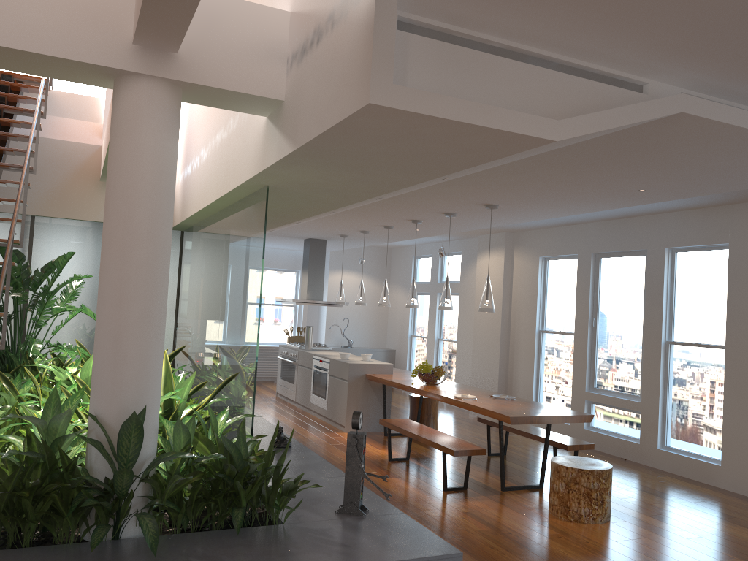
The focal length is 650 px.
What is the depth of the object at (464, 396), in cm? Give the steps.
Endpoints: (453, 396), (477, 397)
True size: about 22.3 cm
Size in the image = sqrt((477 - 453)^2 + (397 - 396)^2) = 24 px
Depth = focal length * true size / size in the image = 650 * 22.3 / 24 = 604.0 cm
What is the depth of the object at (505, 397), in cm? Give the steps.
Endpoints: (491, 395), (516, 398)
True size: about 24.7 cm
Size in the image = sqrt((516 - 491)^2 + (398 - 395)^2) = 25 px
Depth = focal length * true size / size in the image = 650 * 24.7 / 25 = 642.2 cm
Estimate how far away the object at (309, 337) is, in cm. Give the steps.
Endpoints: (309, 325), (308, 349)
True size: about 36.3 cm
Size in the image = sqrt((309 - 308)^2 + (349 - 325)^2) = 24 px
Depth = focal length * true size / size in the image = 650 * 36.3 / 24 = 983.1 cm
